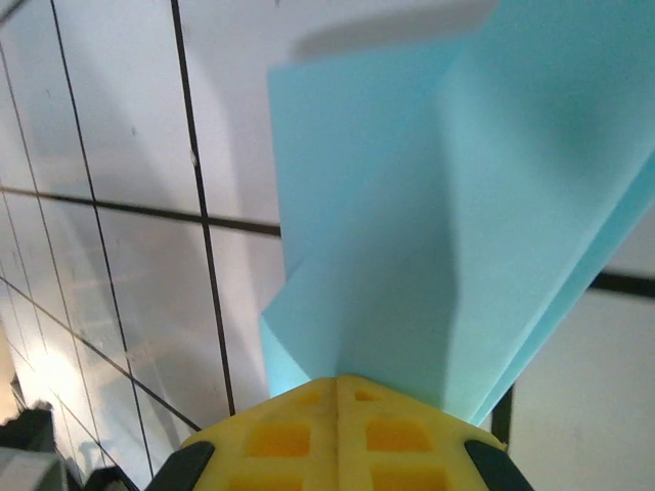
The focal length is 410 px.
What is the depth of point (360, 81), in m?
0.084
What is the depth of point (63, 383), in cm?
35.5
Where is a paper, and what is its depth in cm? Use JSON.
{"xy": [430, 235], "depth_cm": 6.9}
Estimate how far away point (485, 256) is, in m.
0.064
